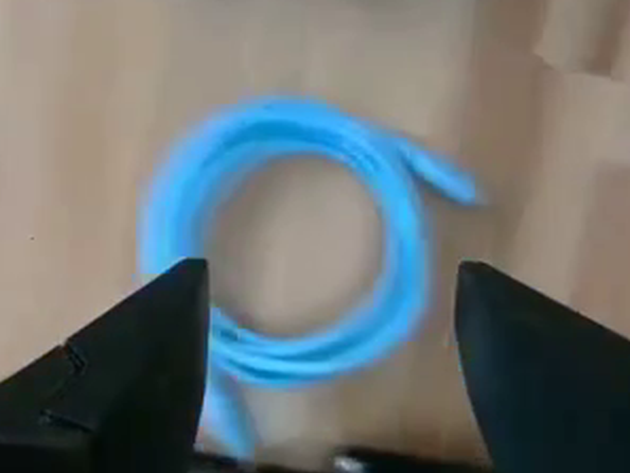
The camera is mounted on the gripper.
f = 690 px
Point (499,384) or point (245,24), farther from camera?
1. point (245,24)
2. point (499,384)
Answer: 1
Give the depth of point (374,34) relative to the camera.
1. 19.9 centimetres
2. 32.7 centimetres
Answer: 2
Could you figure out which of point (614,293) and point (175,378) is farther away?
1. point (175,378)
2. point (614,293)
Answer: 2
